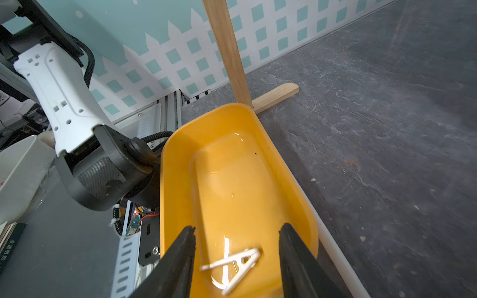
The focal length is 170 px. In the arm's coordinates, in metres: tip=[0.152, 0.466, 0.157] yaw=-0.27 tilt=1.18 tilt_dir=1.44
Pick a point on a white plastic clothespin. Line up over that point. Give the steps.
White plastic clothespin: pixel (252, 253)
Going straight down, the gripper lands at: (270, 268)
Gap right in the image ~ -0.019 m
Gap up in the image ~ 0.013 m
Image right, in the arm's axes = (cos(yaw), sin(yaw)) = (cos(-0.27), sin(-0.27)) = (0.964, -0.267)
Image up, in the arm's axes = (-sin(yaw), cos(yaw)) = (0.267, 0.964)
Move = gap right * image right + gap up * image up = -0.019 * (0.964, -0.267) + 0.013 * (0.267, 0.964) = (-0.015, 0.018) m
Target = tip + move = (0.152, 0.466) + (-0.015, 0.018) = (0.137, 0.484) m
Length of the move = sqrt((-0.015)**2 + 0.018**2) = 0.023 m
Already lined up (within 0.02 m)? 0.023 >= 0.02, so no
